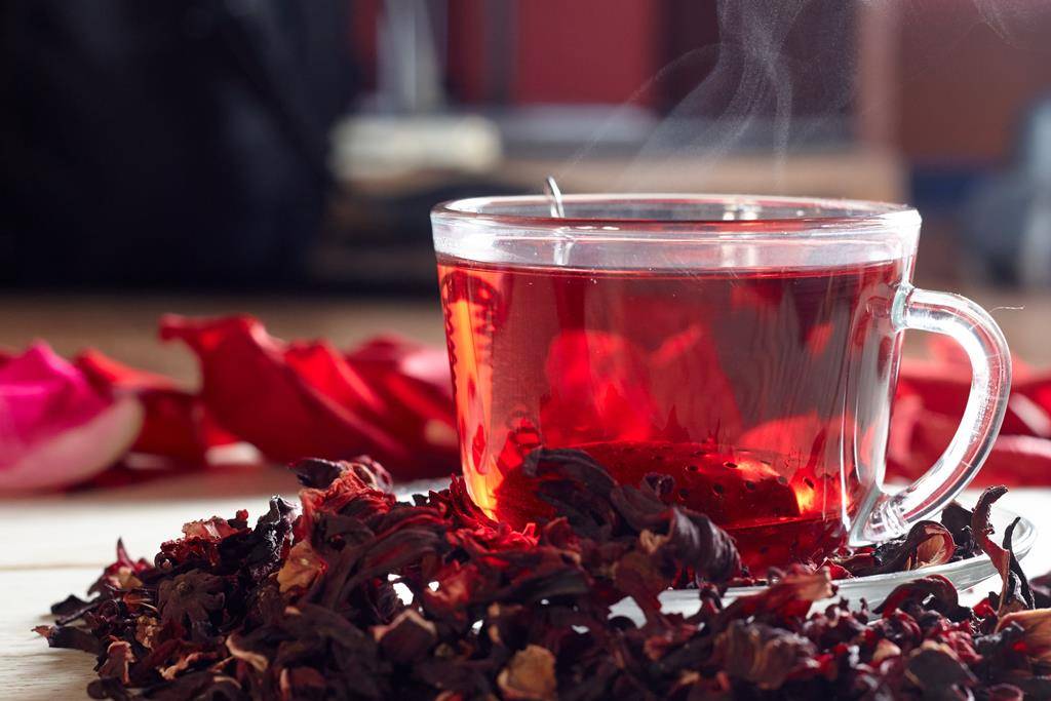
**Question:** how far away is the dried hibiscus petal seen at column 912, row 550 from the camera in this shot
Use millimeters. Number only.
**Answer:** 392

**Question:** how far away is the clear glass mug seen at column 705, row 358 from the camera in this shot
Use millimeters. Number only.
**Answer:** 383

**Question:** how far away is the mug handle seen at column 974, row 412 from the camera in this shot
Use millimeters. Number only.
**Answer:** 398

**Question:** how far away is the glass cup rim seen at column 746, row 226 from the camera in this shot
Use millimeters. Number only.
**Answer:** 373

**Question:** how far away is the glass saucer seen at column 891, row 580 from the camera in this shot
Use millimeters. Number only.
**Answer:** 368

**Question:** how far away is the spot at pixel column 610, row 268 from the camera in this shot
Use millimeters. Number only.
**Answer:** 380

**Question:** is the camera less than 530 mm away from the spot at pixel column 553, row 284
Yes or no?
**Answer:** Yes

